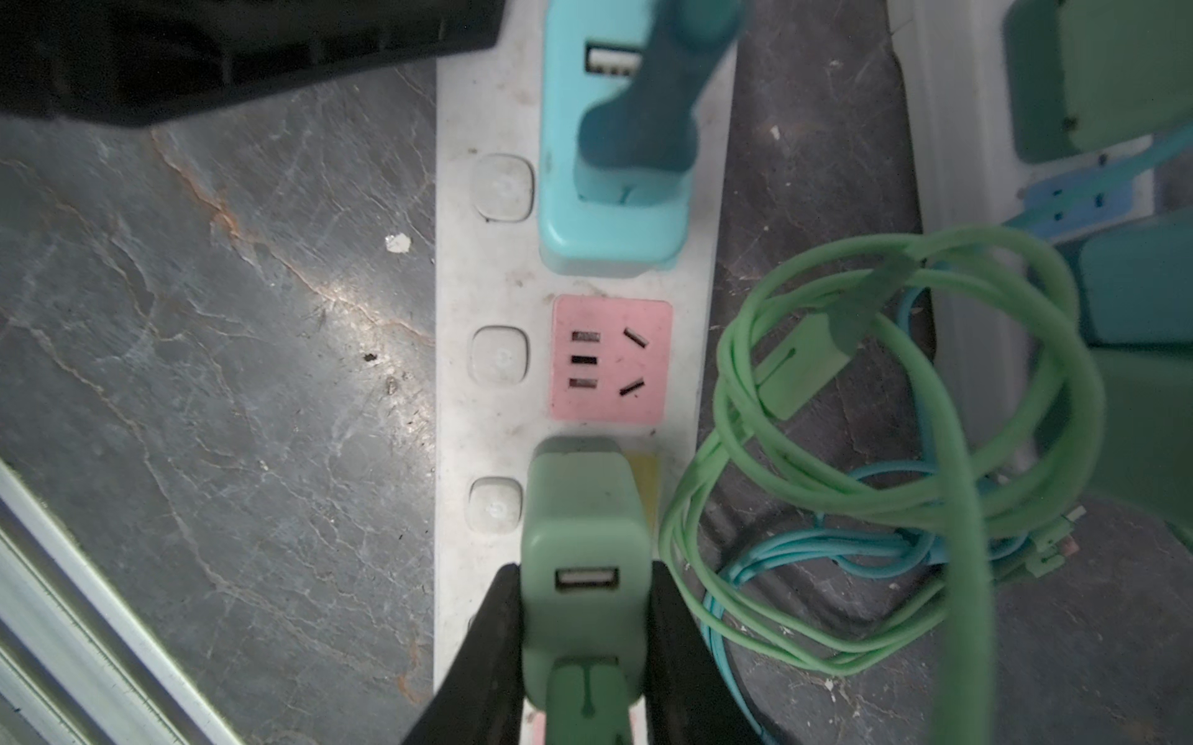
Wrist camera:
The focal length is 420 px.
[request] On a centred gripper, which side is a bumper pad against the white power strip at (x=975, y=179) least needed, right or left?
[reply] left
[request] To centre the white power strip in the frame, would a right or left pan of the camera help?
[reply] right
